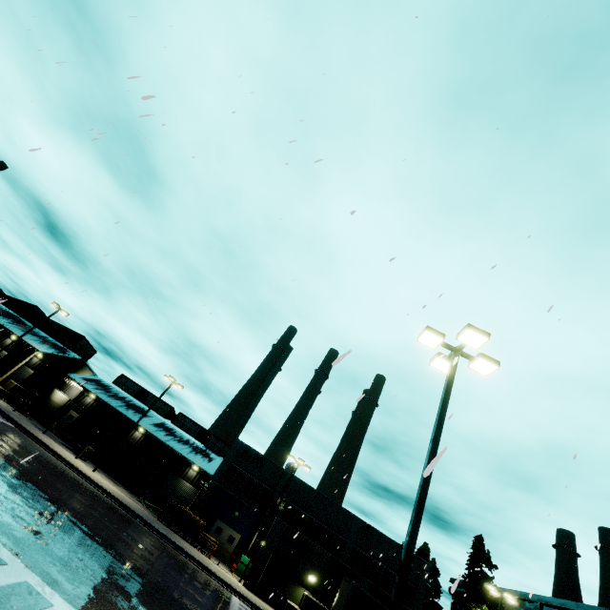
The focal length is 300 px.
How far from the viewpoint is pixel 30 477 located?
13984mm

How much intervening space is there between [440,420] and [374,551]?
111 feet

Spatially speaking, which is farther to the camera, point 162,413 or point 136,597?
point 162,413

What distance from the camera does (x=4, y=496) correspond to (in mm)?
9961

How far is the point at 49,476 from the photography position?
1641 centimetres

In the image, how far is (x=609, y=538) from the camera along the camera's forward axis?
42938mm

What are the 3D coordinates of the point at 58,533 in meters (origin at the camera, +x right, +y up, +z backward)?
(-8.17, -7.57, -10.11)

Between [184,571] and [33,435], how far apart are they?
54.5 ft

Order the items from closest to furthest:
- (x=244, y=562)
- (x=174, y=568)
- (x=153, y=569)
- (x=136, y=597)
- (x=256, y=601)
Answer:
1. (x=136, y=597)
2. (x=153, y=569)
3. (x=174, y=568)
4. (x=256, y=601)
5. (x=244, y=562)

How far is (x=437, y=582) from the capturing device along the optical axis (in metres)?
52.8

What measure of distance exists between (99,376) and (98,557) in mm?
45204

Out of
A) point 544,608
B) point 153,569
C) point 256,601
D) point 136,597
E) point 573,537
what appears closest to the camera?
point 136,597

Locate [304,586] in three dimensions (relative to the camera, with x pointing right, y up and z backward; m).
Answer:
(-0.04, -22.47, -24.33)

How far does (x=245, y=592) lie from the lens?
21.7 metres

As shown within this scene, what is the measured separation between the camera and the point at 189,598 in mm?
13031

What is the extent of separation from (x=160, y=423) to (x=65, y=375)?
13691 mm

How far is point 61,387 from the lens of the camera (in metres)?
40.9

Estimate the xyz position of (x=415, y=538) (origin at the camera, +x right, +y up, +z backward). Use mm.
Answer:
(2383, -5065, -6602)

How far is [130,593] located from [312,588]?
2100 cm

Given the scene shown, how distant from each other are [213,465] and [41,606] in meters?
36.1

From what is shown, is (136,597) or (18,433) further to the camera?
(18,433)

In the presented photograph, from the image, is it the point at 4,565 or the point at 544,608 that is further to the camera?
the point at 544,608

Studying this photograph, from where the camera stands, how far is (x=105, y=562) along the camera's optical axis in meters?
10.4
